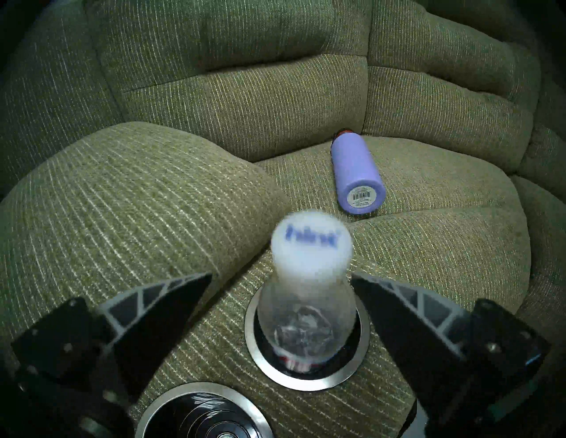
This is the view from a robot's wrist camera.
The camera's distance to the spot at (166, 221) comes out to 0.157 metres.
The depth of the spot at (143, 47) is 0.303 metres.
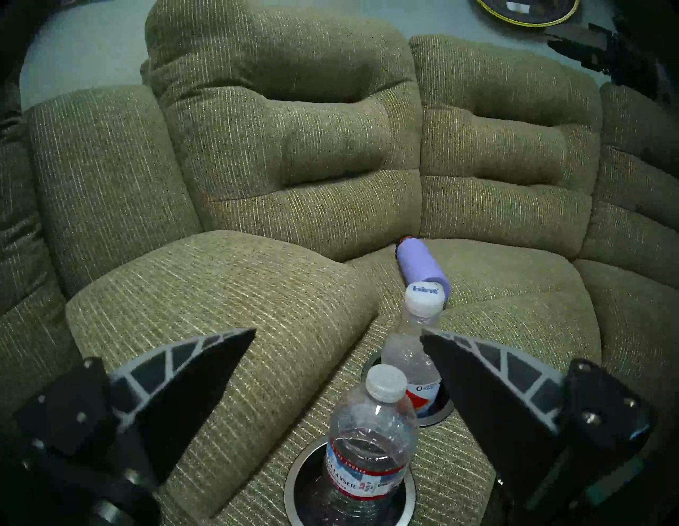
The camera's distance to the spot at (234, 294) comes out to 0.276 metres.
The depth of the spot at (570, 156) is 0.690 metres.
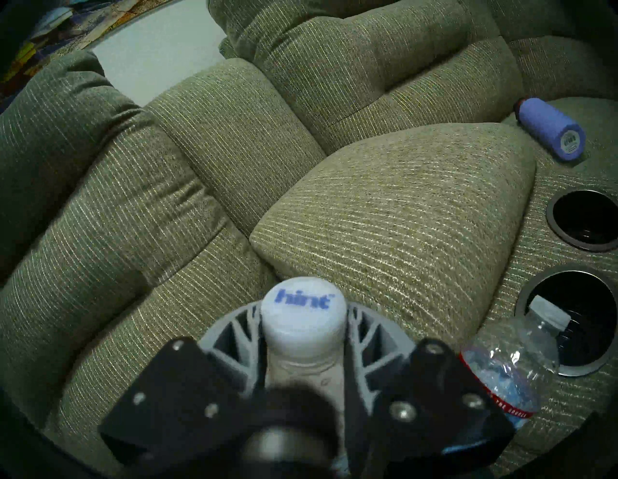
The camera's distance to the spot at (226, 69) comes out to 0.493 metres.
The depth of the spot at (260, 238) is 0.368 metres.
